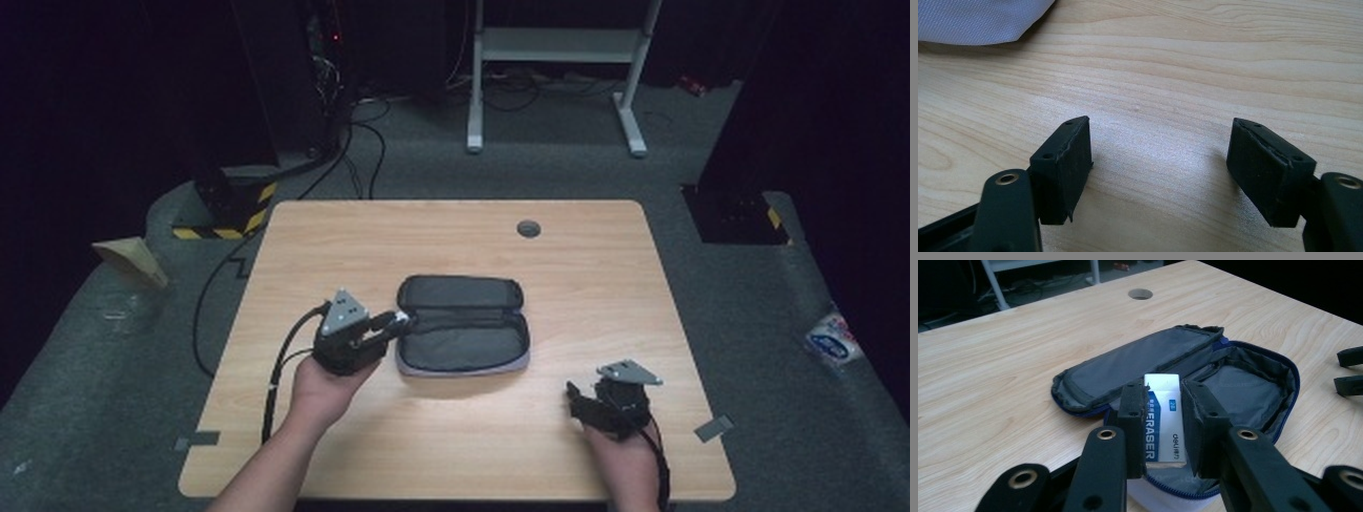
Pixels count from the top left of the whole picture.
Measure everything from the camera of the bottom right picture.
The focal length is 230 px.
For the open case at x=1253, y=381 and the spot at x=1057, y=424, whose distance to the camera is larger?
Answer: open case at x=1253, y=381
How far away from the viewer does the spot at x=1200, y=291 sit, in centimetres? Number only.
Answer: 47.3
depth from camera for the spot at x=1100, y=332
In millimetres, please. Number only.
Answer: 356
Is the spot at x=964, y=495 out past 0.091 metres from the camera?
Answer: yes
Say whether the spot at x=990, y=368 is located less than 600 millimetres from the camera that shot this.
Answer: yes
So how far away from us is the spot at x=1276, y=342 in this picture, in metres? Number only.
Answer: 0.356
